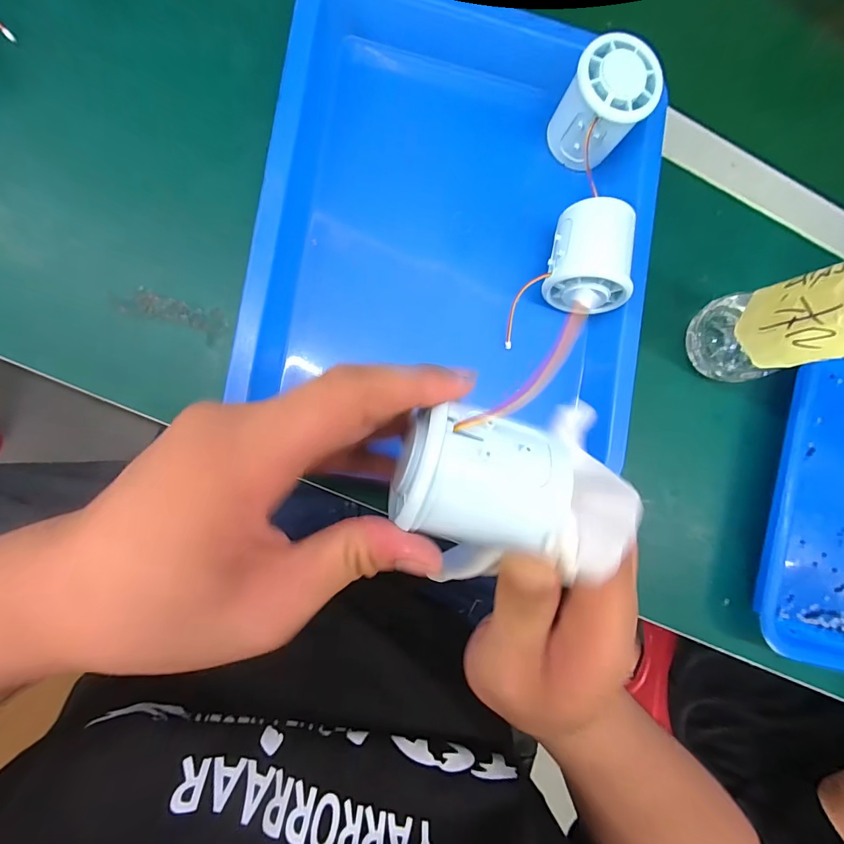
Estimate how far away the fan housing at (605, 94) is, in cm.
28.1
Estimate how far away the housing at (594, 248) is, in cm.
28.0
